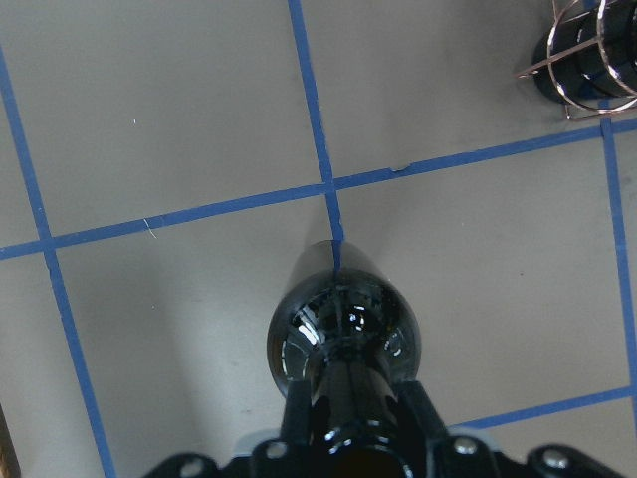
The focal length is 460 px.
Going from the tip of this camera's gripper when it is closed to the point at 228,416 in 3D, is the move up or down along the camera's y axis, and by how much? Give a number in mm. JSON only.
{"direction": "down", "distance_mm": 100}

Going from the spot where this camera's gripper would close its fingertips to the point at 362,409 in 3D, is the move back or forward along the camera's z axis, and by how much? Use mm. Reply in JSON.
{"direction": "back", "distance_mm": 30}

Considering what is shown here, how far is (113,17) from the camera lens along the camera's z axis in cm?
36.4

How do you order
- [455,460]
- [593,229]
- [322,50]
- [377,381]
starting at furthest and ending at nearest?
[593,229]
[322,50]
[377,381]
[455,460]

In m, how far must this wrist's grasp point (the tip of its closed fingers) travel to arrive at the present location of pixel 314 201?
0.246

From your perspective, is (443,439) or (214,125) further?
(214,125)

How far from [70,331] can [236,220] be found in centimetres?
17.2

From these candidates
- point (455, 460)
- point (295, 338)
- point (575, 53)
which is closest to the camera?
point (455, 460)

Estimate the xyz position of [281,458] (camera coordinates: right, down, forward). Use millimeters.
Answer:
(-10, 53, 110)

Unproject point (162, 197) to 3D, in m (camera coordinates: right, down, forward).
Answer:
(-0.134, -0.032, 0.383)

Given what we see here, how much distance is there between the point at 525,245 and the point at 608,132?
0.119 meters

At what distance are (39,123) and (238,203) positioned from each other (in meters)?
0.172

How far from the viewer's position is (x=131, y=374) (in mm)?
399

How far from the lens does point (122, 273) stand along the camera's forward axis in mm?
389

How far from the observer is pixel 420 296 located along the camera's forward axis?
401 millimetres

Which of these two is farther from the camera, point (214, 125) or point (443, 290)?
point (443, 290)

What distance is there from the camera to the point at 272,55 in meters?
0.372

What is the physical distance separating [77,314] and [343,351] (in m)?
0.304

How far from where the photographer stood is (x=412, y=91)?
0.381 m

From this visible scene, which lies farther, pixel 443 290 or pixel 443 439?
pixel 443 290

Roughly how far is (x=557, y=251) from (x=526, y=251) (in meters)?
0.029

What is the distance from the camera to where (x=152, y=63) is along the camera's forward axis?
369 mm

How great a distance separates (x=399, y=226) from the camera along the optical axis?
0.393 meters

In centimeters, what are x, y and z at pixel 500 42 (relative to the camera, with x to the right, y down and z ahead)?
(14.5, -16.0, 37.9)

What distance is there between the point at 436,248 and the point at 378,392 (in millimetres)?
269

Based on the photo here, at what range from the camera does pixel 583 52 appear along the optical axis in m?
0.305

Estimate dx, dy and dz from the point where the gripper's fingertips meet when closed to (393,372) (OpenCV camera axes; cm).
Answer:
(1.9, -0.1, 3.7)
